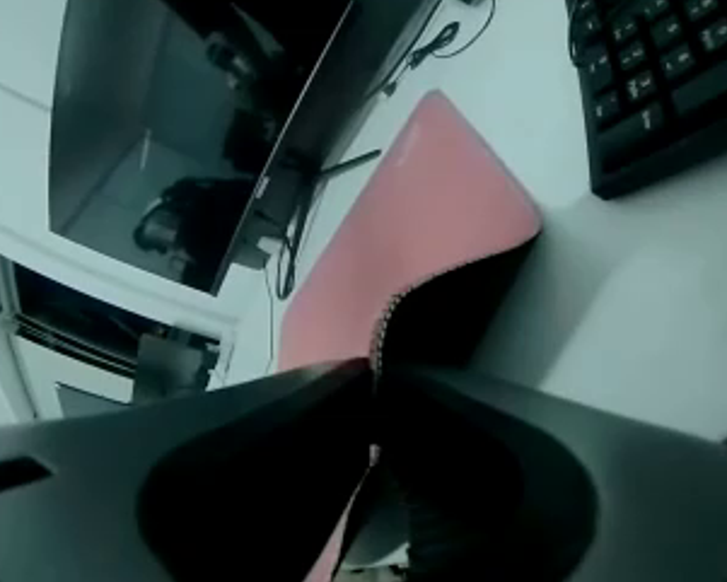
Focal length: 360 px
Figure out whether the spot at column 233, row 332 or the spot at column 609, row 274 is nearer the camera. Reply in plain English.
Between the spot at column 609, row 274 and the spot at column 233, row 332, the one more in the foreground is the spot at column 609, row 274.

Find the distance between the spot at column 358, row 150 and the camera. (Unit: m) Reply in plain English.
The depth of the spot at column 358, row 150 is 0.530 metres.

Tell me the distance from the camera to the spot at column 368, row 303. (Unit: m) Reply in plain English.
The distance from the camera to the spot at column 368, row 303 is 0.367 metres.

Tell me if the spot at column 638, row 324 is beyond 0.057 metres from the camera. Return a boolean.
true

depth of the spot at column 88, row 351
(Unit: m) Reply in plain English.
The spot at column 88, row 351 has a depth from the camera of 1.643 metres.

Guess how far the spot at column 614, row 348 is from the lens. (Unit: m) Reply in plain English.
The spot at column 614, row 348 has a depth from the camera of 0.142 metres.

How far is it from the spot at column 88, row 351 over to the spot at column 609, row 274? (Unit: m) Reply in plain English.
The spot at column 609, row 274 lies at a distance from the spot at column 88, row 351 of about 2.122 metres.

